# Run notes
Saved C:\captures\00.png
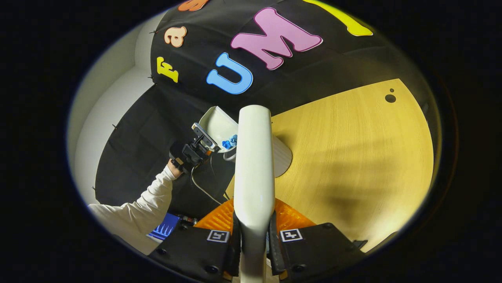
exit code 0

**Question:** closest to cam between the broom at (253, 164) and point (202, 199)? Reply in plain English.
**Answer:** Of the broom at (253, 164) and point (202, 199), the camera is closer to the broom at (253, 164).

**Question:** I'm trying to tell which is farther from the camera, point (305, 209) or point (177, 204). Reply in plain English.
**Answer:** Seen from the camera, of point (305, 209) and point (177, 204) the further one is point (177, 204).

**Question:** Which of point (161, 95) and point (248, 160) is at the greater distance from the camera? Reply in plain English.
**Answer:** From the camera's viewpoint, the farther of point (161, 95) and point (248, 160) is point (161, 95).

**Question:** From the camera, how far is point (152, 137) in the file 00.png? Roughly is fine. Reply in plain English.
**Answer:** As far as I can tell, point (152, 137) in the file 00.png is 1.4 meters from the camera.

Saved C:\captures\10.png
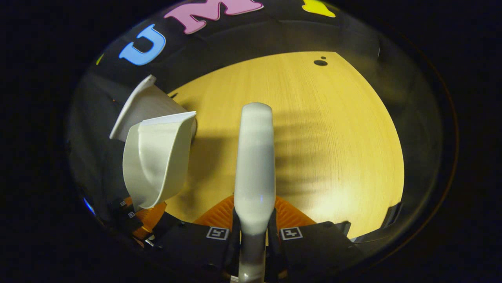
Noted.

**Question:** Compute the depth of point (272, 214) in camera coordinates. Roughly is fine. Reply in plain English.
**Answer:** Looking through the camera, point (272, 214) is about 0.1 meters away.

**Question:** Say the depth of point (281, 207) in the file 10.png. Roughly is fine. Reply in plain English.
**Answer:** As far as I can tell, point (281, 207) in the file 10.png is 0.1 meters from the camera.

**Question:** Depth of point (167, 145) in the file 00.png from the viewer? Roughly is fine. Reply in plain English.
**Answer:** The camera is separated from point (167, 145) in the file 00.png by 1.6 meters.

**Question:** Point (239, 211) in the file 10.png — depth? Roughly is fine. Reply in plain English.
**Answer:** Relative to the camera, point (239, 211) in the file 10.png sits at a depth of 0.1 meters.

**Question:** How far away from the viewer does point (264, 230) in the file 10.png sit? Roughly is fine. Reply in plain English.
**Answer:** The depth of point (264, 230) in the file 10.png is 0.1 meters.

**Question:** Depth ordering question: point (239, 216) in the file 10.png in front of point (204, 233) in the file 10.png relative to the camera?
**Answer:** no

